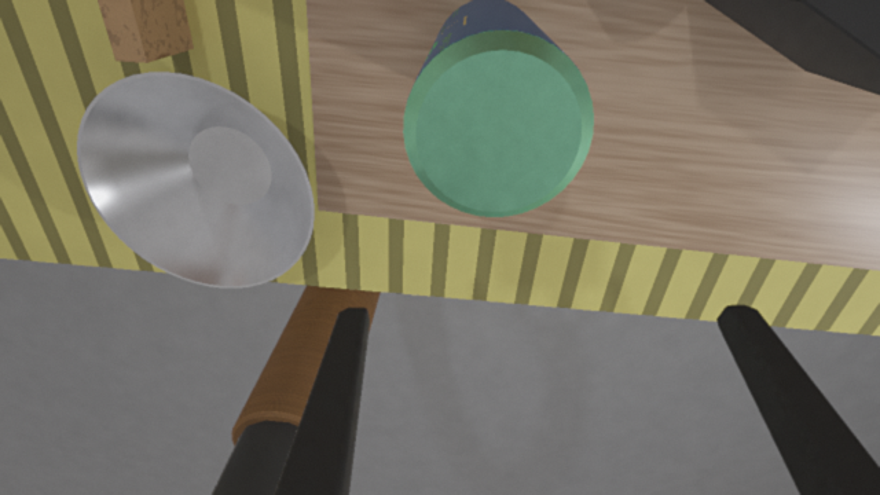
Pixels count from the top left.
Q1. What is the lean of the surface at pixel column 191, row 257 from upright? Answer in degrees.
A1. 41 deg

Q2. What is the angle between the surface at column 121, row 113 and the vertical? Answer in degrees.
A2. 41 deg

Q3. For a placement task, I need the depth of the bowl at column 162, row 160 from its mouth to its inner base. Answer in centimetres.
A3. 3.8 centimeters

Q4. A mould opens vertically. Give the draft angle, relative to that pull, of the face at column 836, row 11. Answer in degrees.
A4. 89 deg

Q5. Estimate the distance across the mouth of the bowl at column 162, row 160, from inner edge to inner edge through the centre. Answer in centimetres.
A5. 12.2 centimeters

